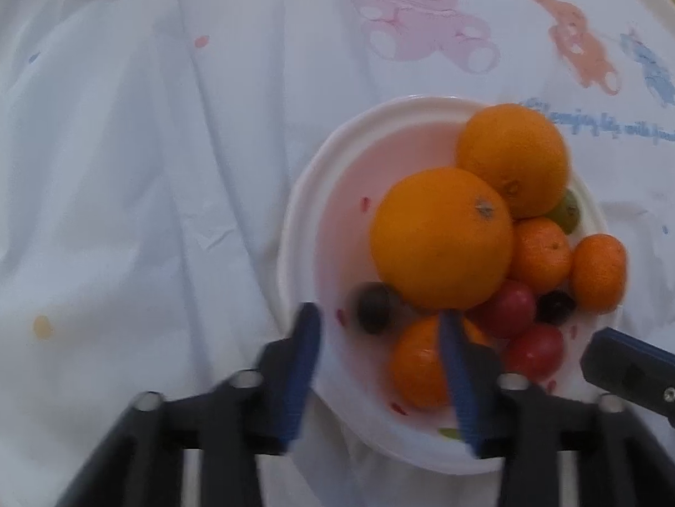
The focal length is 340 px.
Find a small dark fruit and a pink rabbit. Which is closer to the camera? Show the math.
Small dark fruit: at (377, 303), depth ≈ 14.4 cm
Pink rabbit: at (572, 36), depth ≈ 25.7 cm
Comparison: 14.4 < 25.7
Closer to the camera: small dark fruit
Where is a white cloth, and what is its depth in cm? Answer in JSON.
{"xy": [165, 46], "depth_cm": 14.3}
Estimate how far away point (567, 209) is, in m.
0.171
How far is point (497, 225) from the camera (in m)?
0.131
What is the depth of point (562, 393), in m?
0.152
